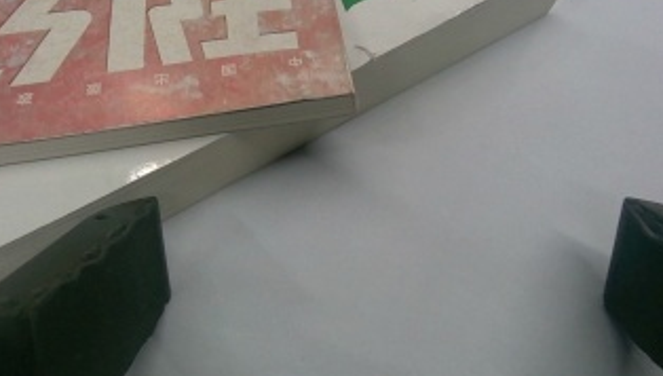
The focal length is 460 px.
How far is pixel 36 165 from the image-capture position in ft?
0.293

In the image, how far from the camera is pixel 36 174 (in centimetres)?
8.9

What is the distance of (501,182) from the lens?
106mm

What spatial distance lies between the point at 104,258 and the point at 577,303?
89mm

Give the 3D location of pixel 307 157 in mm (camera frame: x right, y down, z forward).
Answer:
(-6, -7, 110)

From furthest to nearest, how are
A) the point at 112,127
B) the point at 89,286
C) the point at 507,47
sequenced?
the point at 507,47 → the point at 112,127 → the point at 89,286

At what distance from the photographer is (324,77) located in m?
0.090

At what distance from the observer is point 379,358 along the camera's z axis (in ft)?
0.294

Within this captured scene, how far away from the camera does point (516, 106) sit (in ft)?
0.379

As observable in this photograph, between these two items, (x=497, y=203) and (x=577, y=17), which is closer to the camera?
(x=497, y=203)

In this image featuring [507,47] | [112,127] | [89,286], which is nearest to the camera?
[89,286]

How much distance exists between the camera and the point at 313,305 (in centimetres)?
9.4

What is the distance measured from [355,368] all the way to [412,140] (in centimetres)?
5.4

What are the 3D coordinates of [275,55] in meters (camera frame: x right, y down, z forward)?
(-0.011, -0.027, 0.093)

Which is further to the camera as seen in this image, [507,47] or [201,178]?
[507,47]

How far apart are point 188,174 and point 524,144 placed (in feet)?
0.257

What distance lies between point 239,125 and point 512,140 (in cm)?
6.6

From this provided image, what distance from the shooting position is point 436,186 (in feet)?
0.347

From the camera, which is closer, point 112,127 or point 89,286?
point 89,286

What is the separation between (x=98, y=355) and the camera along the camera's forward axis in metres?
0.064

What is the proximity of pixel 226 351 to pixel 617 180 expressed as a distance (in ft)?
0.313

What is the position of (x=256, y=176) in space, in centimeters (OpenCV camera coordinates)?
(-1.7, -0.3, 10.8)
